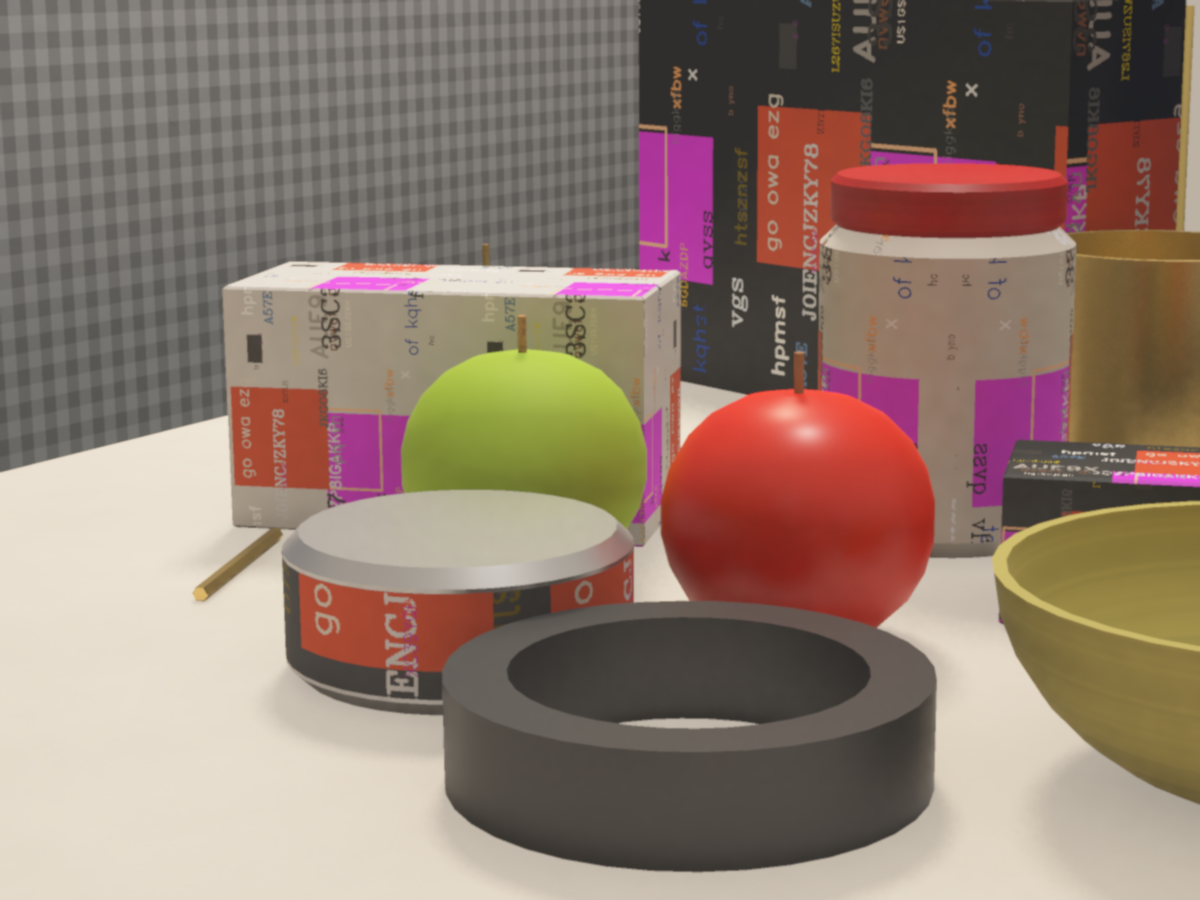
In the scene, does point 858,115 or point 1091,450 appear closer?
point 1091,450

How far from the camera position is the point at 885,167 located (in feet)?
2.26

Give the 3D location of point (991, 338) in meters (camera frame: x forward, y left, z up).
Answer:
(0.643, -0.109, 0.031)

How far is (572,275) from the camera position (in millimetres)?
704

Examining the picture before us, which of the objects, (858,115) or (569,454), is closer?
(569,454)

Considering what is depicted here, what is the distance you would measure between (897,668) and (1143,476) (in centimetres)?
13.3

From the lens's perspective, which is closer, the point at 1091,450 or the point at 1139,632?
the point at 1139,632

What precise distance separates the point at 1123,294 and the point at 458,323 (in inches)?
8.00

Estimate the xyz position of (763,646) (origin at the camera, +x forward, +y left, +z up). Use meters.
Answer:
(0.517, -0.037, -0.044)

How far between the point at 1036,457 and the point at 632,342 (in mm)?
124

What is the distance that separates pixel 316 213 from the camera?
1186 millimetres

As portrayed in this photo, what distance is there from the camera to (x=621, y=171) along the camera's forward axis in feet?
4.68

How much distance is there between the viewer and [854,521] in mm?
547

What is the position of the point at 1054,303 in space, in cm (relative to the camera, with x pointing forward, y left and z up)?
(65.1, -12.8, 4.1)

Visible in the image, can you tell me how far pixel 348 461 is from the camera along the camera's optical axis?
2.263 feet

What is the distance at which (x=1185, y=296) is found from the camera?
0.70 meters

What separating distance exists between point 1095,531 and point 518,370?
17.0 cm

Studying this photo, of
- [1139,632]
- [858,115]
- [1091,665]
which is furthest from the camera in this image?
[858,115]

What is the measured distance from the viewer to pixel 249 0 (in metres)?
1.13

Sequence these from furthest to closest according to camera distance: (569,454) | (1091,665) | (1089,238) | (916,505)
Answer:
1. (1089,238)
2. (569,454)
3. (916,505)
4. (1091,665)

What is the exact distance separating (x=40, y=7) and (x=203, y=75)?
0.11m

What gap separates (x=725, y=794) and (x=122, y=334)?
699mm

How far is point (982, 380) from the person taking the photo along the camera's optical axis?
645 mm
